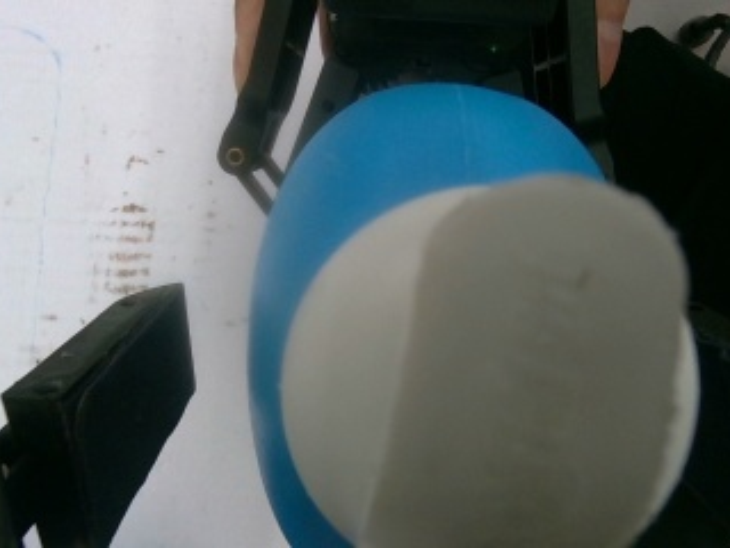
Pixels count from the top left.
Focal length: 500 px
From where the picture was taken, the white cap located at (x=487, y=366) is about 0.06 meters away.
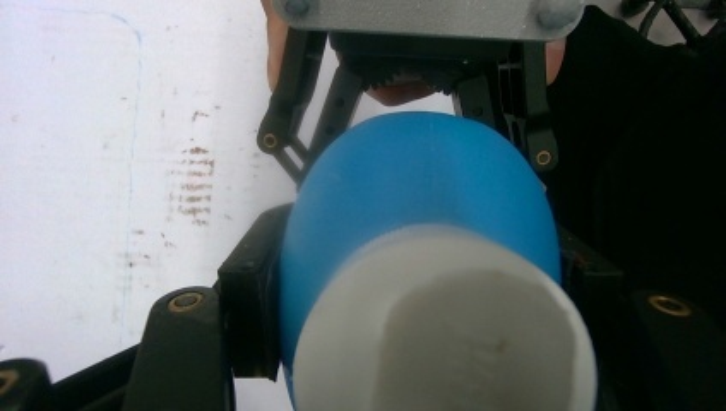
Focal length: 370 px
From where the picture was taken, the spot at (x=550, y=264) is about 0.07 meters away.
